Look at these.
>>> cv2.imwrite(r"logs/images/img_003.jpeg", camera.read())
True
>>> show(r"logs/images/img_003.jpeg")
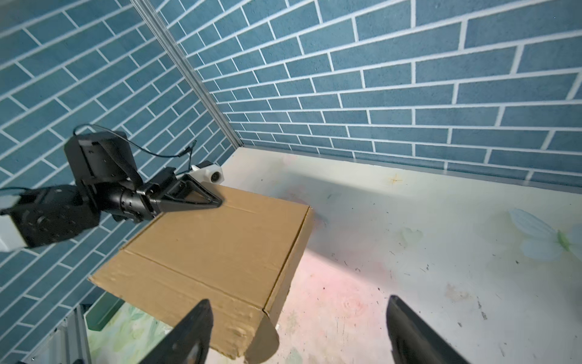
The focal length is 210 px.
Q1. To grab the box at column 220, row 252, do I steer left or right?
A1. left

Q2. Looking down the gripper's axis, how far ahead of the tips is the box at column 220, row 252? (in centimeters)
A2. 12.8 centimeters

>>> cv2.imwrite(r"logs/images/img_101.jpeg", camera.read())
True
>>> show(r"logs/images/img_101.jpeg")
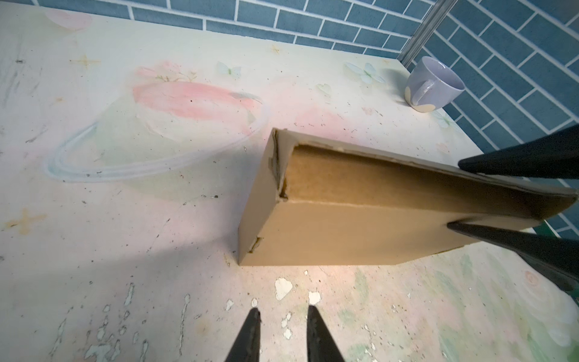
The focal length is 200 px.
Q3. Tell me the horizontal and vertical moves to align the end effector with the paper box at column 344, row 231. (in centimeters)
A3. right by 4.4 centimeters and up by 0.6 centimeters

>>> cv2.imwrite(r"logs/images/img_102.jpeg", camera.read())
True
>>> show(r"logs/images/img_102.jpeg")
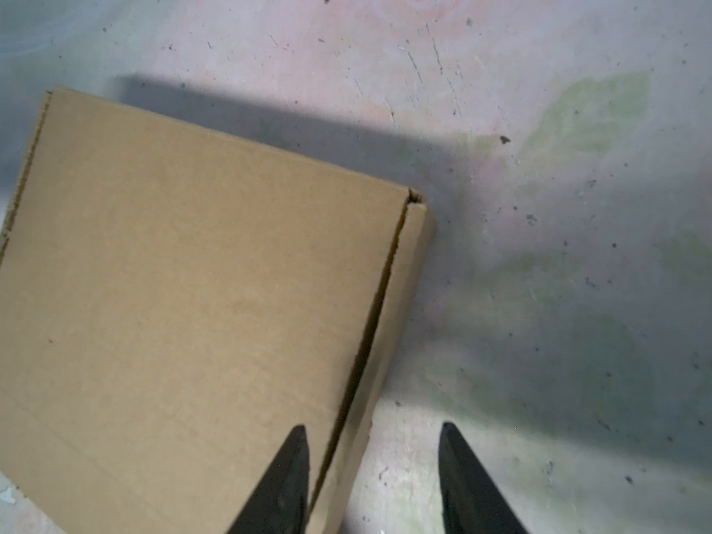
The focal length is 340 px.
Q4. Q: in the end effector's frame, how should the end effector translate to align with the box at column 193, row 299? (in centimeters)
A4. left by 6.8 centimeters and up by 1.1 centimeters

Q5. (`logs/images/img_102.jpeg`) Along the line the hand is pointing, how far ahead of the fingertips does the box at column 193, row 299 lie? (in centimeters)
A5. 4.9 centimeters

